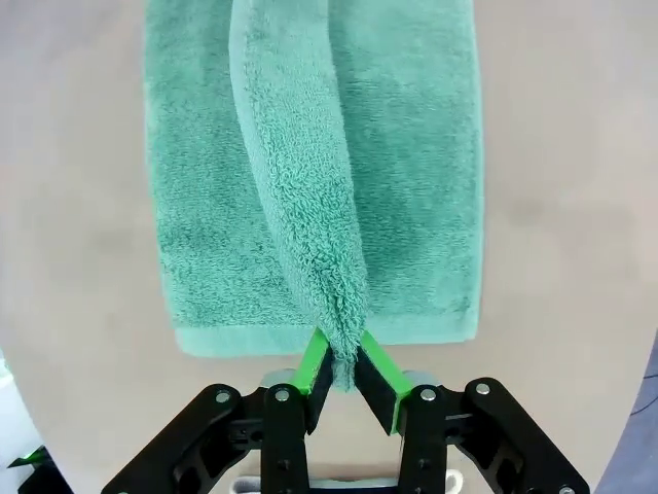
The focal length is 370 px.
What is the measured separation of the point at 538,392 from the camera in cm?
20.4

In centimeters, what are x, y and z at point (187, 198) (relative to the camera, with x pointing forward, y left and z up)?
(20.2, 8.2, 3.1)

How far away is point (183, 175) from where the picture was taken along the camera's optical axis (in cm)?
19.9

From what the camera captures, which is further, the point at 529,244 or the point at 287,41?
the point at 529,244

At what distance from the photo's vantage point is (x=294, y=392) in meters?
0.103

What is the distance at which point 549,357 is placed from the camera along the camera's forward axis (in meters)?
0.197

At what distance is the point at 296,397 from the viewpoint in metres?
0.102

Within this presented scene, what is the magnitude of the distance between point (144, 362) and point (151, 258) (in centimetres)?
8.2

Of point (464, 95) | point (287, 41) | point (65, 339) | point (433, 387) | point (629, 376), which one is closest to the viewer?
point (433, 387)

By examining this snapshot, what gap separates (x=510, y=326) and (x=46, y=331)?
1.170 feet

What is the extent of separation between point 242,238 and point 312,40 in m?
0.110

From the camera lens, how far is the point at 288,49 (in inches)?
5.78

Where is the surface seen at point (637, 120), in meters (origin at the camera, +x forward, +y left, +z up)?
(0.155, -0.179, 0.077)

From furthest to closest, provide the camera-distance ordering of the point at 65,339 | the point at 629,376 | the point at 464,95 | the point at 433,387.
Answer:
the point at 65,339
the point at 629,376
the point at 464,95
the point at 433,387

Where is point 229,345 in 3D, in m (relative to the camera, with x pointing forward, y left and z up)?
(0.222, 0.063, -0.057)

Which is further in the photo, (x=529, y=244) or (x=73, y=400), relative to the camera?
(x=73, y=400)

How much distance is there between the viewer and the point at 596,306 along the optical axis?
18.5 cm

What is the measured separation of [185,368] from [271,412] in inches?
6.49

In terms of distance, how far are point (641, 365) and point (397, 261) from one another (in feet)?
0.656

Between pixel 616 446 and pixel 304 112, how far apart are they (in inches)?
12.98

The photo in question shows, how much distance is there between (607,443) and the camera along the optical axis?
0.685 feet

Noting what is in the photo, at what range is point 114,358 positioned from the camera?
0.245 metres

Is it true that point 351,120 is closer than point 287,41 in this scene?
No
